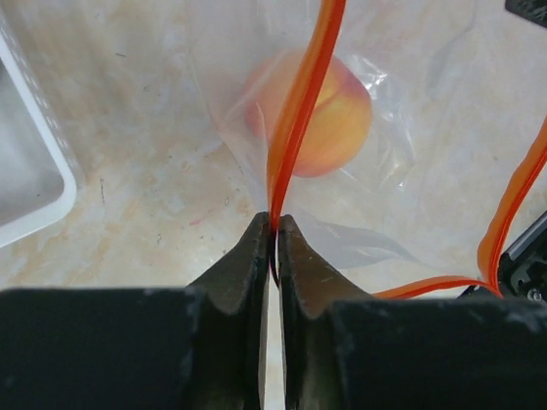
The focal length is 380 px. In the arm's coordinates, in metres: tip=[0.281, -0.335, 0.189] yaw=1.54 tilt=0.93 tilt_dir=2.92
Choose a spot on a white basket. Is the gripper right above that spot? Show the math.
White basket: pixel (16, 165)
Going straight down, the gripper lands at: (227, 205)
Gap right in the image ≈ -0.152 m
Gap up in the image ≈ 0.030 m
Image right, in the arm's axes = (cos(yaw), sin(yaw)) = (cos(1.54), sin(1.54)) = (0.031, 1.000)
Image up, in the arm's axes = (-sin(yaw), cos(yaw)) = (-1.000, 0.031)
Move = gap right × image right + gap up × image up = -0.152 × (0.031, 1.000) + 0.030 × (-1.000, 0.031) = (-0.035, -0.151) m
New position = tip + move = (0.281, -0.335) + (-0.035, -0.151) = (0.246, -0.486) m
Distance to move = √((-0.035)² + (-0.151)²) = 0.155 m
Lined up (within 0.02 m)? 0.155 ≥ 0.02, so no
